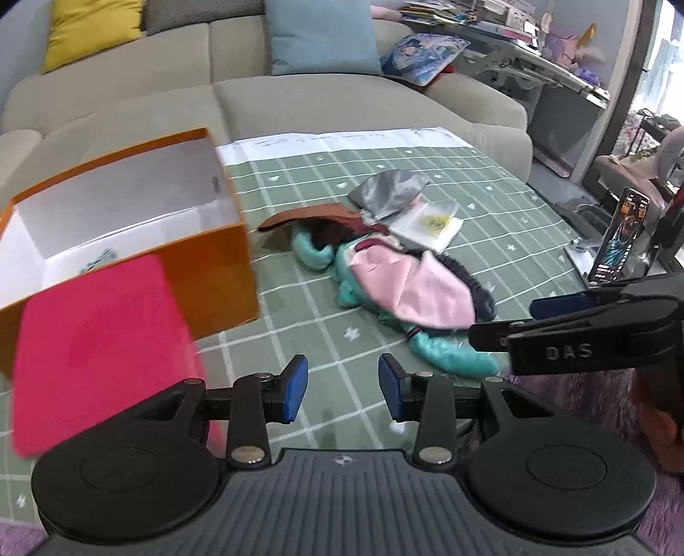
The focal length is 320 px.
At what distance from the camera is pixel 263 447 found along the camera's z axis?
0.199 feet

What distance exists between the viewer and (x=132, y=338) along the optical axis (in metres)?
0.14

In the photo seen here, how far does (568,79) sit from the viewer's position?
97.0cm

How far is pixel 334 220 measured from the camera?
1.030 feet

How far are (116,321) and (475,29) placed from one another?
4.746ft

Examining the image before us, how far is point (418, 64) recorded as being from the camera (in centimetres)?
93.5

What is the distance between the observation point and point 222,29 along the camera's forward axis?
0.83 meters

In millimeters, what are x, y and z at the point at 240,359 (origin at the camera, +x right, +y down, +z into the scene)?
(-87, 64, 260)

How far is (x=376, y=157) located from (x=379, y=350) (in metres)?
0.38

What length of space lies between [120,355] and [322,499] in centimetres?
13.7

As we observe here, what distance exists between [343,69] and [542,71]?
95.2 centimetres

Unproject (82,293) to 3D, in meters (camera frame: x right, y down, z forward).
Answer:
(-0.160, 0.005, 0.149)

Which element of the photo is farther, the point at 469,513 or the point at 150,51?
the point at 150,51

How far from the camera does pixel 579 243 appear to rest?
41.4 centimetres

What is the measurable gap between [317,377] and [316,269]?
123 millimetres

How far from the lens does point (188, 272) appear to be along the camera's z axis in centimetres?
20.8

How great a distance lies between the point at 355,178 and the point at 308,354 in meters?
0.31

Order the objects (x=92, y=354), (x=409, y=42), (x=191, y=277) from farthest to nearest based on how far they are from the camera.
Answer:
(x=409, y=42) > (x=191, y=277) > (x=92, y=354)

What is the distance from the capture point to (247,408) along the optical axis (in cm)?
7.6

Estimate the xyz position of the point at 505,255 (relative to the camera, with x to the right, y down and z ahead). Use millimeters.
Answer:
(223, -40, 396)

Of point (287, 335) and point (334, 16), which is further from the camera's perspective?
point (334, 16)

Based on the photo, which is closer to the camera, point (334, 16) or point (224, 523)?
point (224, 523)

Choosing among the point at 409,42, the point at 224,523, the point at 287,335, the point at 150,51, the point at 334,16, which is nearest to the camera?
the point at 224,523
